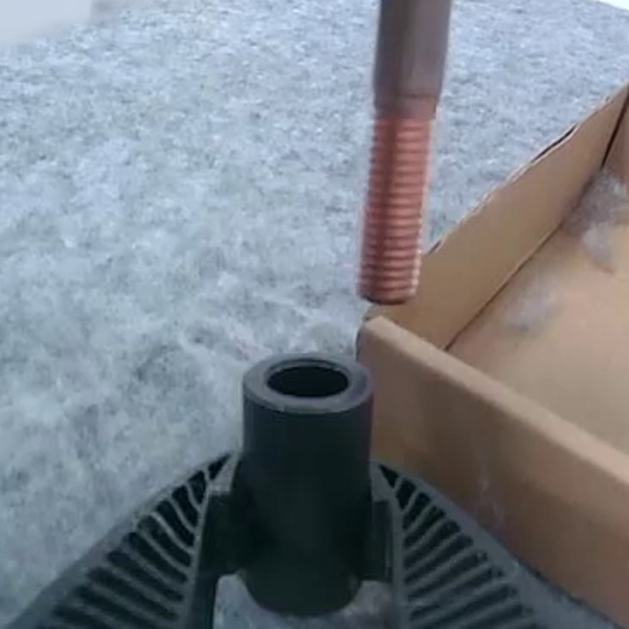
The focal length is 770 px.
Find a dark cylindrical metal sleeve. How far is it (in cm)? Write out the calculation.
Position in the image: (302, 476)
Opposite edges: (300, 614), (306, 356)
Apparent size = √((306 - 300)² + (614 - 356)²) = 258 px
Physical size ≈ 3.9 cm
Depth = focal length × physical size / apparent size = 770 × 3.9 / 258 = 11.6 cm
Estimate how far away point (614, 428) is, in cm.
19.4
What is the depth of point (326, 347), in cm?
20.5
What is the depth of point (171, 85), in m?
0.304
